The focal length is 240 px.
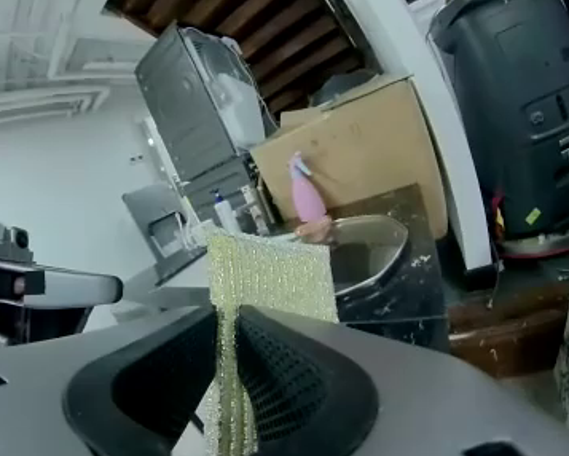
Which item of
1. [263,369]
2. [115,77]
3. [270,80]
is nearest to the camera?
[263,369]

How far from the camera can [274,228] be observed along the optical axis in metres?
0.844

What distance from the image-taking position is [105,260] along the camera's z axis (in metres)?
2.007

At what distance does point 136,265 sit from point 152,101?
5.851 feet

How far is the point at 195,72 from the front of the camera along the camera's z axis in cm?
101.9

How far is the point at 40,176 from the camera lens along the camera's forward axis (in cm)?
155.4

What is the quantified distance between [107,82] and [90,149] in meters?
0.791

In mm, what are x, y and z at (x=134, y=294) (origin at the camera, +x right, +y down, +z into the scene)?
(-454, 223, 659)

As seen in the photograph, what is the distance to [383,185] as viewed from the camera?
0.686 m

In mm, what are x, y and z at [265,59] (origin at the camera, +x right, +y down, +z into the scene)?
(-138, -1734, 2128)

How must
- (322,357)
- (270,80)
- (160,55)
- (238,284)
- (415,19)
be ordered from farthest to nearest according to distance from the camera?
(270,80) → (160,55) → (415,19) → (238,284) → (322,357)

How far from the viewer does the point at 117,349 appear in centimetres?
6.1

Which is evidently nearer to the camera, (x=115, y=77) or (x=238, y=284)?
(x=238, y=284)

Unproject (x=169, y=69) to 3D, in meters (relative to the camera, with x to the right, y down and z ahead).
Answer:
(-0.621, -0.886, 1.059)

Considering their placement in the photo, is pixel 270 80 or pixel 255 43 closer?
pixel 255 43

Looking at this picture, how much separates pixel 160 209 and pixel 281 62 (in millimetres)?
2068

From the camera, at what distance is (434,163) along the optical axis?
615mm

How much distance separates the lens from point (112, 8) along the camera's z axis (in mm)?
1095

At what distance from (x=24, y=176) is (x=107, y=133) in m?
1.095

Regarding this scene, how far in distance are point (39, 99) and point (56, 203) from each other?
104.2cm

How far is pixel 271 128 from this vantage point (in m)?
1.383

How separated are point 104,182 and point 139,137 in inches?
32.40
